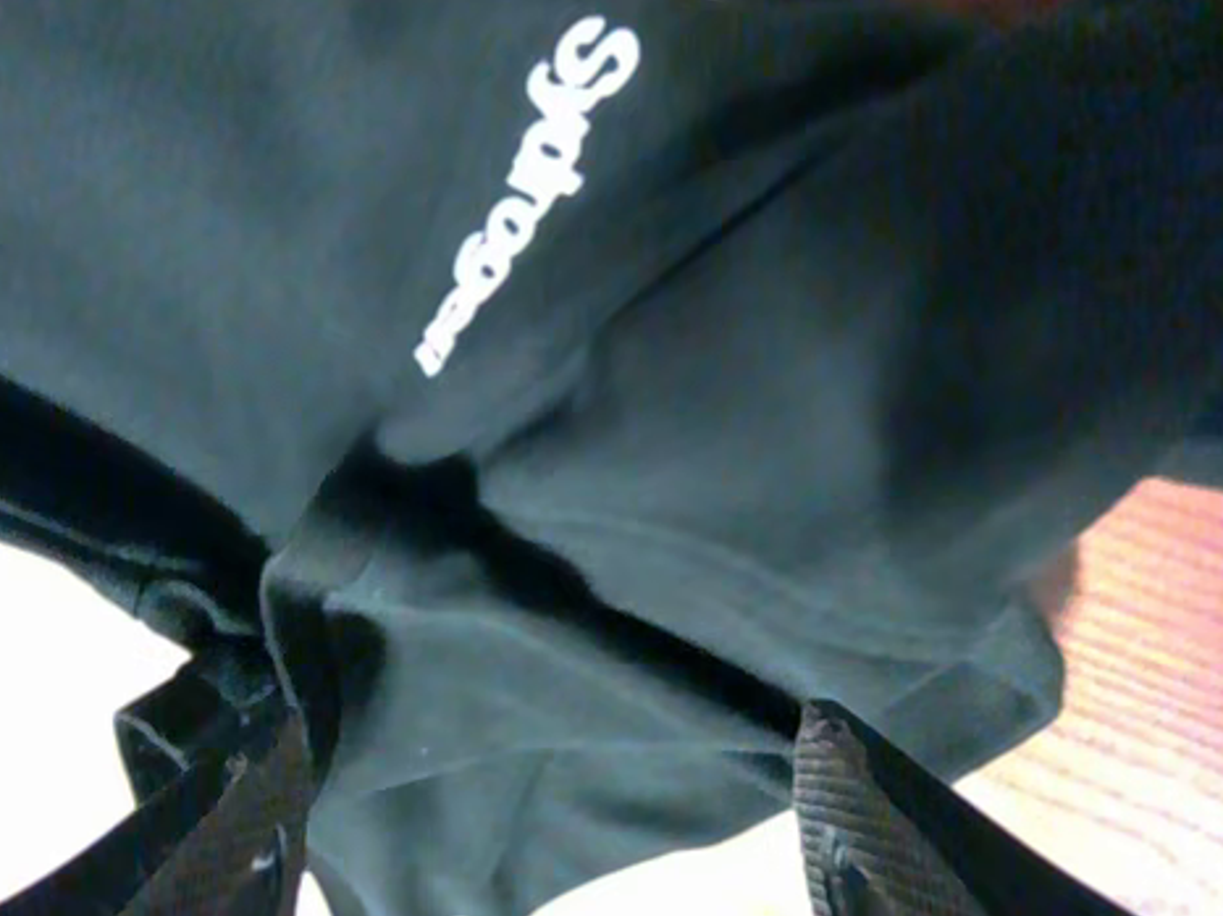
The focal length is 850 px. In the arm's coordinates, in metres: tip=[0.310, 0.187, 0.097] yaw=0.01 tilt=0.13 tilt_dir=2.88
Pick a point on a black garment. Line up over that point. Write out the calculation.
Black garment: pixel (644, 505)
Spot straight below the gripper: (596, 494)
Offset right in the picture ≈ 0.009 m
Offset up in the picture ≈ -0.002 m
Picture right, in the arm's axes = (cos(yaw), sin(yaw)) = (cos(0.01), sin(0.01)) = (1.000, 0.010)
Picture up, in the arm's axes = (-sin(yaw), cos(yaw)) = (-0.010, 1.000)
Move = offset right × picture right + offset up × picture up = 0.009 × (1.000, 0.010) + (-0.002) × (-0.010, 1.000) = (0.009, -0.002) m
Target = tip + move = (0.310, 0.187) + (0.009, -0.002) = (0.319, 0.185) m
Distance to move = √(0.009² + (-0.002)²) = 0.009 m
Lined up already (within 0.02 m)? 0.009 < 0.02, so yes
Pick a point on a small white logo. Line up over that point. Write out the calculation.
Small white logo: pixel (581, 80)
Spot straight below the gripper: (596, 494)
Offset right in the picture ≈ -0.004 m
Offset up in the picture ≈ 0.072 m
Picture right, in the arm's axes = (cos(yaw), sin(yaw)) = (cos(0.01), sin(0.01)) = (1.000, 0.010)
Picture up, in the arm's axes = (-sin(yaw), cos(yaw)) = (-0.010, 1.000)
Move = offset right × picture right + offset up × picture up = -0.004 × (1.000, 0.010) + 0.072 × (-0.010, 1.000) = (-0.005, 0.072) m
Target = tip + move = (0.310, 0.187) + (-0.005, 0.072) = (0.305, 0.259) m
Distance to move = √((-0.005)² + 0.072²) = 0.072 m
Lined up already (within 0.02 m)? 0.072 ≥ 0.02, so no
